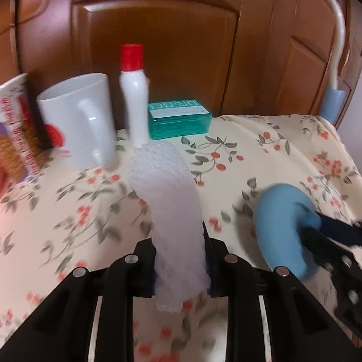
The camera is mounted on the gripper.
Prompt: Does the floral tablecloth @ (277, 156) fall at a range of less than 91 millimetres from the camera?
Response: No.

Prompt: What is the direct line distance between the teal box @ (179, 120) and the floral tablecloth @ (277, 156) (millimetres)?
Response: 154 millimetres.

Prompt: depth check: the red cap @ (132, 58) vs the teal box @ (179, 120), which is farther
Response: The teal box.

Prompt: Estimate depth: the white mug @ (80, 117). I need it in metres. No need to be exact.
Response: 0.13 metres.

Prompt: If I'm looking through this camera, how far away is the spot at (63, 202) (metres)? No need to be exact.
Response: 0.15 metres.

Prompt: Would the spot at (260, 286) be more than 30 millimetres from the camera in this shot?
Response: Yes.

